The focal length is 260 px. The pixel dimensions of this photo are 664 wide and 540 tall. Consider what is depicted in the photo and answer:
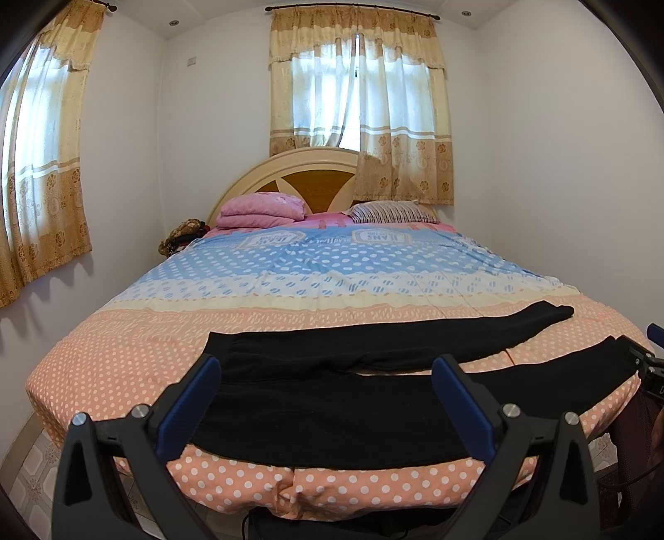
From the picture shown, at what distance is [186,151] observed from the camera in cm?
178.2

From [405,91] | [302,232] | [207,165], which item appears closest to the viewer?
[302,232]

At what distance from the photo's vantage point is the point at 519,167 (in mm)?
1411

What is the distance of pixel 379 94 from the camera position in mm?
1549

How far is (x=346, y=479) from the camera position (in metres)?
0.226

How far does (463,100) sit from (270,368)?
2509mm

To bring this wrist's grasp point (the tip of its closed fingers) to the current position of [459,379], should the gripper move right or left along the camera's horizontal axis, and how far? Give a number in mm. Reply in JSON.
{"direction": "right", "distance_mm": 52}

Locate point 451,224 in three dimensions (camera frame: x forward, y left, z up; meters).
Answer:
(2.021, -1.132, 0.530)

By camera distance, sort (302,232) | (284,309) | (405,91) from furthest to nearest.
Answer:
(405,91) → (302,232) → (284,309)

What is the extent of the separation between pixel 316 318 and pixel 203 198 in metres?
1.911

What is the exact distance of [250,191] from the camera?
188.8cm

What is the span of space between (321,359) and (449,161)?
6.850 ft

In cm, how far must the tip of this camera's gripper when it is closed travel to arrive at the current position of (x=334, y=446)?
20.6

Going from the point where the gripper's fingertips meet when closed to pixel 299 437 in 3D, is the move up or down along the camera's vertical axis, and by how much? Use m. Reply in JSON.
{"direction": "down", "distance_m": 0.154}

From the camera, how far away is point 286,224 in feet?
5.044

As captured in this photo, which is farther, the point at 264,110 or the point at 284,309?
the point at 264,110

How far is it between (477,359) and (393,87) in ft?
6.790

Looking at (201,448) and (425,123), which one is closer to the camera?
(201,448)

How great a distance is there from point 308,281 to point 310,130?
1.563 meters

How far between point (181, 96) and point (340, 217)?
1.889 meters

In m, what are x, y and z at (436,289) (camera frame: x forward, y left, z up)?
(0.667, -0.314, -0.016)

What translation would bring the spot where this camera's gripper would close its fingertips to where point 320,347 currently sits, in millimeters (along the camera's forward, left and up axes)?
(301, 7, -76)

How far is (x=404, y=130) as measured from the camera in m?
1.656

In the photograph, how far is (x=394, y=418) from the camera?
283 mm

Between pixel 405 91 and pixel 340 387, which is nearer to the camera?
pixel 340 387

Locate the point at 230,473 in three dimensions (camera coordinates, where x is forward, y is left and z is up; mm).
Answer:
(228, 113, -228)

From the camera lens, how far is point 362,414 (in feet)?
0.966
